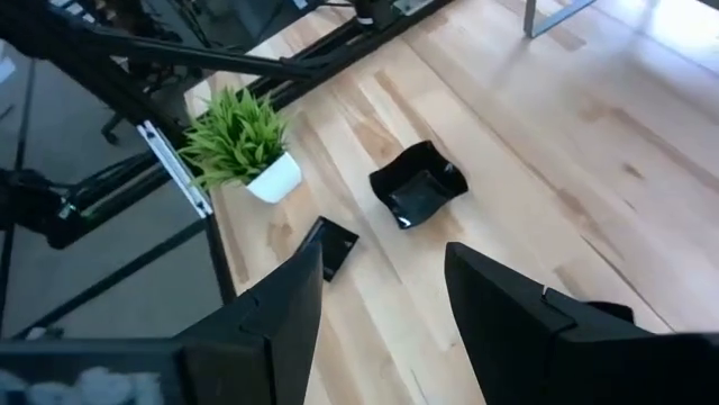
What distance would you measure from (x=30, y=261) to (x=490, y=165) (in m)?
2.496

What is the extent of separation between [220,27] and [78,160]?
1210 mm

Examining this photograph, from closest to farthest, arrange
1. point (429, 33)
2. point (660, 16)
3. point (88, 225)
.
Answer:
point (660, 16) < point (429, 33) < point (88, 225)

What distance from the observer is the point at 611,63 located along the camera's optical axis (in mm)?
430

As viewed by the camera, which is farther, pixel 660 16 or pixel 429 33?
pixel 429 33

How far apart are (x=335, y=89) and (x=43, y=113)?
3.170 metres

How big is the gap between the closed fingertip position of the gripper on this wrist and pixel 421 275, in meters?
0.293

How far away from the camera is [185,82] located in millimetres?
2084

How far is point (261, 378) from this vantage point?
0.054 m

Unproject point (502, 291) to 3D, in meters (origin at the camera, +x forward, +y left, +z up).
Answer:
(0.074, -0.030, -0.019)

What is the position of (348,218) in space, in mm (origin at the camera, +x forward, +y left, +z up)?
(450, 10, -23)

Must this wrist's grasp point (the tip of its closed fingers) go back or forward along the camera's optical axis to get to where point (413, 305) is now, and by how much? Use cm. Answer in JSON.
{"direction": "forward", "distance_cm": 26.9}

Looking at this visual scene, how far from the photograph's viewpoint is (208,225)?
520mm

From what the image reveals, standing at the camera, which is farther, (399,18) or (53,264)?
(53,264)

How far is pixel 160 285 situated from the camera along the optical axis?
62.47 inches

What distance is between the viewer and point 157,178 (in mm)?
585

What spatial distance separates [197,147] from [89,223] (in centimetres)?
34.5

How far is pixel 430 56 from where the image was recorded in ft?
1.738

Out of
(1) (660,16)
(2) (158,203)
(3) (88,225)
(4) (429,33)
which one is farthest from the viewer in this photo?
(2) (158,203)

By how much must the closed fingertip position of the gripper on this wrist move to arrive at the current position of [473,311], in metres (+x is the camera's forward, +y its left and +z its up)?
(-0.021, -0.018, -0.008)

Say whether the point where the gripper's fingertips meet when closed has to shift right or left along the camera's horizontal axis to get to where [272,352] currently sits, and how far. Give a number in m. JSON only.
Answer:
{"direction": "left", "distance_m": 0.024}

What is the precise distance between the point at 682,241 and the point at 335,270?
333 mm

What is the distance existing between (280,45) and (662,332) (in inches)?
26.11

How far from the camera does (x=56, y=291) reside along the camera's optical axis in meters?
1.781

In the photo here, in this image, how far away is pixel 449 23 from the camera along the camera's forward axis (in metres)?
0.548

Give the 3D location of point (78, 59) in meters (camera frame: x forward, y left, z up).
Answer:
(0.410, 0.317, 0.160)

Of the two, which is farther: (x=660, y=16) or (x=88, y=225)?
(x=88, y=225)
